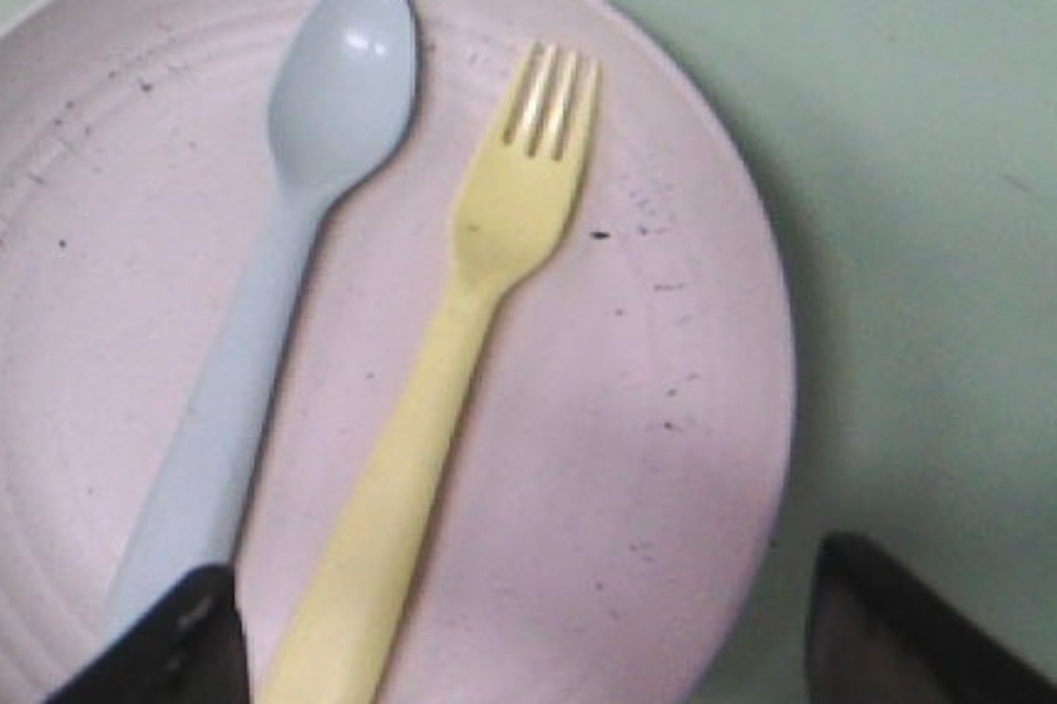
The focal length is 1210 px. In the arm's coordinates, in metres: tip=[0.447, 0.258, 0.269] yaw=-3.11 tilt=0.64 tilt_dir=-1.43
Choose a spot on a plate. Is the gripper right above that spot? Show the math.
Plate: pixel (648, 366)
Going straight down, the gripper lands at: (600, 646)
Error right in the image ≈ 0.012 m
Error up in the image ≈ 0.058 m
Image right, in the arm's axes = (cos(yaw), sin(yaw)) = (cos(-3.11), sin(-3.11)) = (-1.000, -0.032)
Image up, in the arm's axes = (-sin(yaw), cos(yaw)) = (0.032, -1.000)
Move = error right × image right + error up × image up = 0.012 × (-1.000, -0.032) + 0.058 × (0.032, -1.000) = (-0.010, -0.058) m
New position = tip + move = (0.447, 0.258) + (-0.010, -0.058) = (0.437, 0.200) m
Distance to move = √((-0.010)² + (-0.058)²) = 0.059 m
Lined up (within 0.02 m)? 0.059 ≥ 0.02, so no
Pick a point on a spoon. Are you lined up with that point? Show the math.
Spoon: pixel (265, 292)
Going straight down, the gripper lands at: (600, 646)
Error right in the image ≈ -0.069 m
Error up in the image ≈ 0.075 m
Image right, in the arm's axes = (cos(yaw), sin(yaw)) = (cos(-3.11), sin(-3.11)) = (-1.000, -0.032)
Image up, in the arm's axes = (-sin(yaw), cos(yaw)) = (0.032, -1.000)
Move = error right × image right + error up × image up = -0.069 × (-1.000, -0.032) + 0.075 × (0.032, -1.000) = (0.071, -0.073) m
New position = tip + move = (0.447, 0.258) + (0.071, -0.073) = (0.518, 0.185) m
Distance to move = √(0.071² + (-0.073)²) = 0.102 m
Lined up (within 0.02 m)? 0.102 ≥ 0.02, so no
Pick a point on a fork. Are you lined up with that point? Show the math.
Fork: pixel (438, 389)
Going straight down, the gripper lands at: (600, 646)
Error right in the image ≈ -0.032 m
Error up in the image ≈ 0.054 m
Image right, in the arm's axes = (cos(yaw), sin(yaw)) = (cos(-3.11), sin(-3.11)) = (-1.000, -0.032)
Image up, in the arm's axes = (-sin(yaw), cos(yaw)) = (0.032, -1.000)
Move = error right × image right + error up × image up = -0.032 × (-1.000, -0.032) + 0.054 × (0.032, -1.000) = (0.034, -0.053) m
New position = tip + move = (0.447, 0.258) + (0.034, -0.053) = (0.481, 0.205) m
Distance to move = √(0.034² + (-0.053)²) = 0.063 m
Lined up (within 0.02 m)? 0.063 ≥ 0.02, so no
